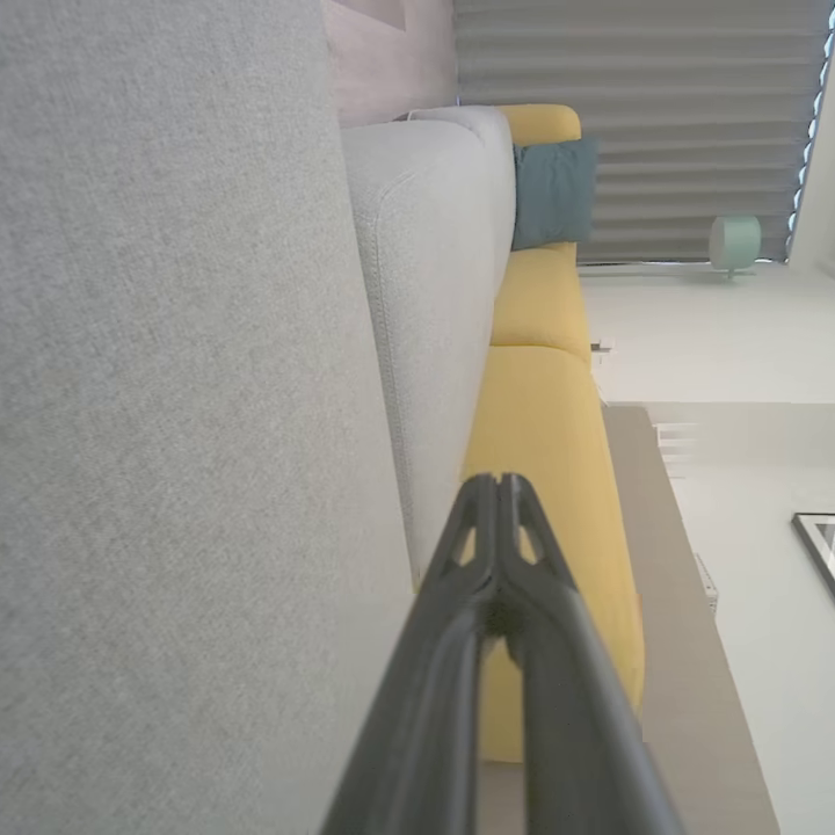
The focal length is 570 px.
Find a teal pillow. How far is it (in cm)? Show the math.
Location: (553, 166)
Opposite edges: (553, 241), (555, 143)
Size in the image = sqrt((555 - 553)^2 + (241 - 143)^2) = 98 px
Physical size ≈ 42.3 cm
Depth = focal length * physical size / size in the image = 570 * 42.3 / 98 = 246.0 cm
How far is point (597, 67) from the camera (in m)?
3.12
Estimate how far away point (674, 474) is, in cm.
214.5
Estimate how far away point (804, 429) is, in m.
2.10
